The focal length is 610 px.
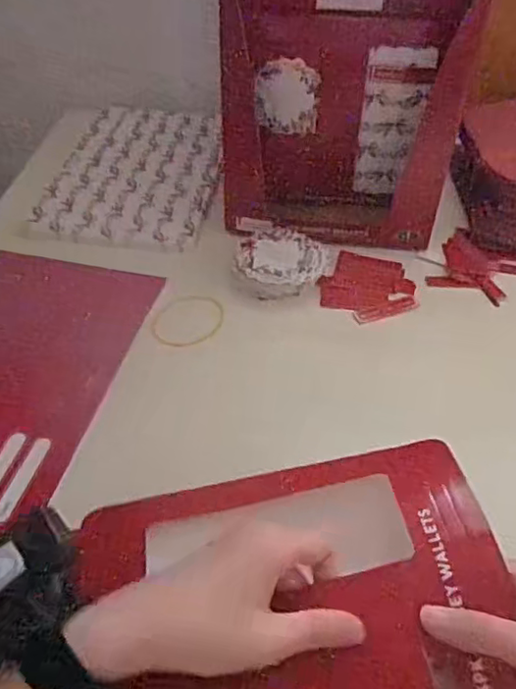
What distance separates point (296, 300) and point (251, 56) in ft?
0.71

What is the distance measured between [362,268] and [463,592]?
1.058ft

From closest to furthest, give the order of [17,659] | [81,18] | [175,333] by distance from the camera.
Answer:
[17,659], [175,333], [81,18]

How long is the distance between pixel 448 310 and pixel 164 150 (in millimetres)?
376

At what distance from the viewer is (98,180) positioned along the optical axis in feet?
2.15

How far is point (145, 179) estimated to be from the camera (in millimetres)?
656

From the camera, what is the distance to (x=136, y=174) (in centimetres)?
66.3

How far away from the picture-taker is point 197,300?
1.752 ft

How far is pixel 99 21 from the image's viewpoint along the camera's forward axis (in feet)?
2.27

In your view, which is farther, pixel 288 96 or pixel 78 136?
pixel 78 136

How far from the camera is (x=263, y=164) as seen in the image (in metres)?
0.57

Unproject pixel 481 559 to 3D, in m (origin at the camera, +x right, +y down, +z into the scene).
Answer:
(0.114, 0.109, 0.309)

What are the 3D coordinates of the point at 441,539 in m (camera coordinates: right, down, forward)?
(0.097, 0.102, 0.319)

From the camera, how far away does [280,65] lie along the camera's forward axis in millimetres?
527

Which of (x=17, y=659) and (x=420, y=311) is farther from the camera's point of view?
(x=420, y=311)

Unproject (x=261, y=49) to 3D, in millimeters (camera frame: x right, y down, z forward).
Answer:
(3, -259, 525)

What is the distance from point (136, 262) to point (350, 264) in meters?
0.20

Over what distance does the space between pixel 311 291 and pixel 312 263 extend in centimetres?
2.5

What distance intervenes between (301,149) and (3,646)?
472 millimetres

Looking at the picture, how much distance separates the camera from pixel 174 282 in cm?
55.3

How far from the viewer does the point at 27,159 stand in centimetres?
67.5

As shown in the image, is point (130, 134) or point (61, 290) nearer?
point (61, 290)

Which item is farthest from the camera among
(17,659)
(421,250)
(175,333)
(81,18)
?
(81,18)
